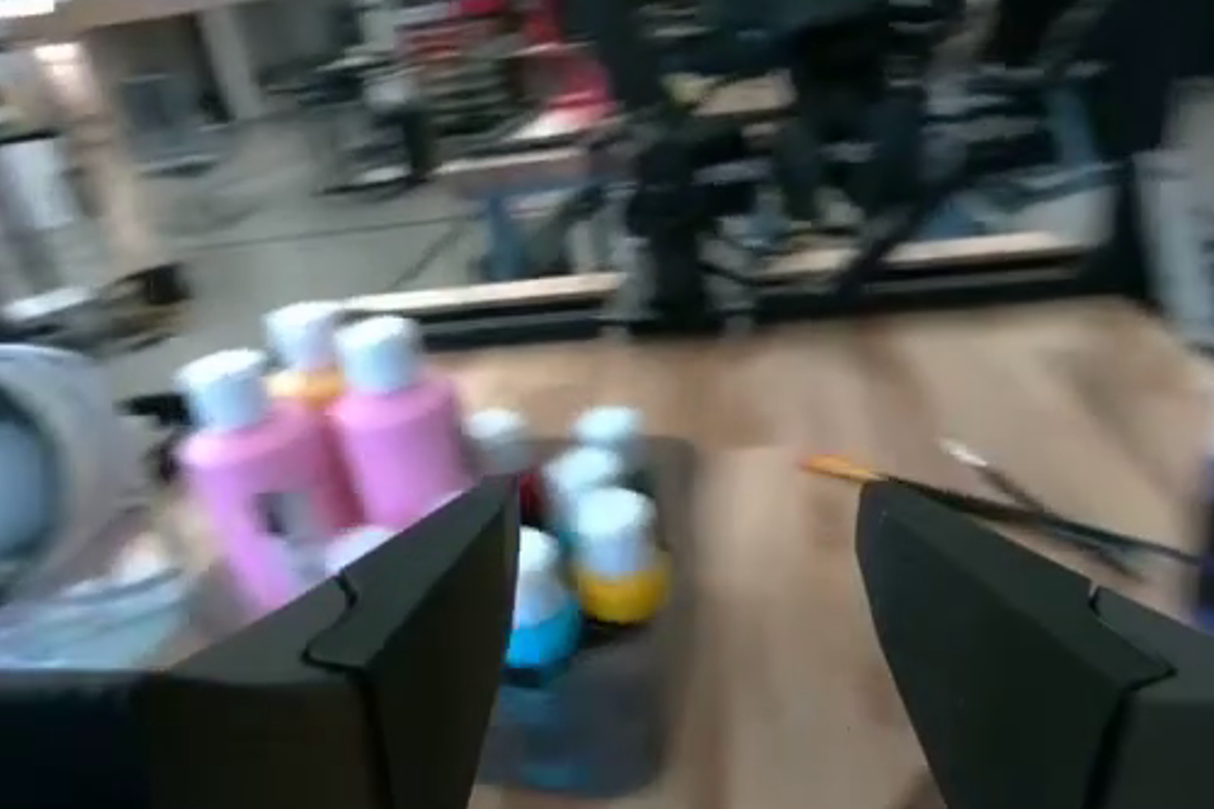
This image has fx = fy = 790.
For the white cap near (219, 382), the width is 1.1 in.
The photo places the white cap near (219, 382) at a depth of 11.0 in.
